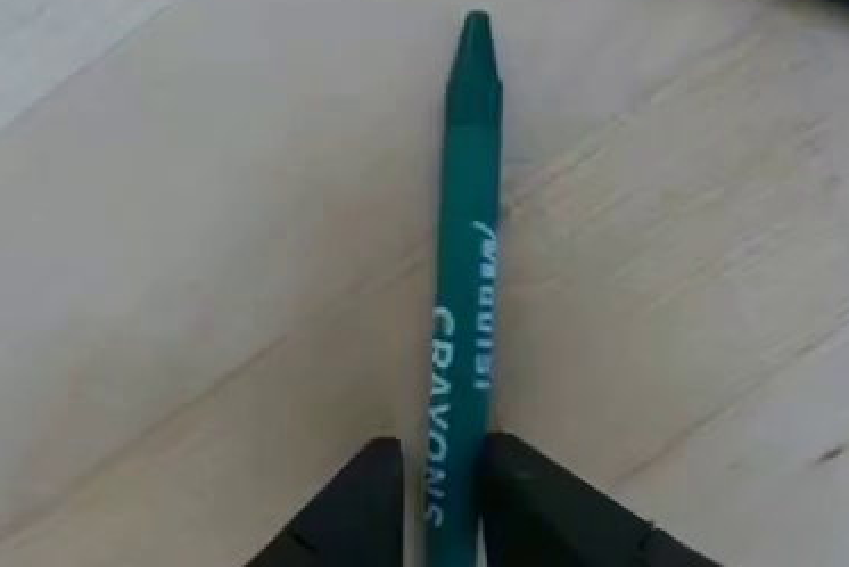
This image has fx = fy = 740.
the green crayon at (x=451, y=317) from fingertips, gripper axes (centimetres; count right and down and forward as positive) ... (0.1, -2.7, -0.7)
